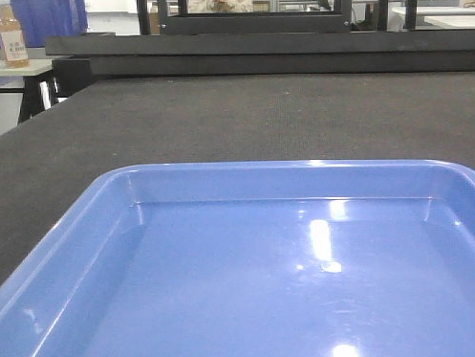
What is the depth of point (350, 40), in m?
0.952
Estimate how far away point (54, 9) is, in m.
1.552
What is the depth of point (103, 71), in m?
1.017
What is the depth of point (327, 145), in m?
0.578
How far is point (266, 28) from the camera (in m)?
1.732
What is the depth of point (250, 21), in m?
1.737
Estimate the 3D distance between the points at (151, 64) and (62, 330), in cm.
81.7
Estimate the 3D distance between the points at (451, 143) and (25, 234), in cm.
47.8
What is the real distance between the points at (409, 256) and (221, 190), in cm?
17.7
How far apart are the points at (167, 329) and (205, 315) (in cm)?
2.4
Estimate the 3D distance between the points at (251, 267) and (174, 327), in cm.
7.6
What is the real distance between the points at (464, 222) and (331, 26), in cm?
148.4
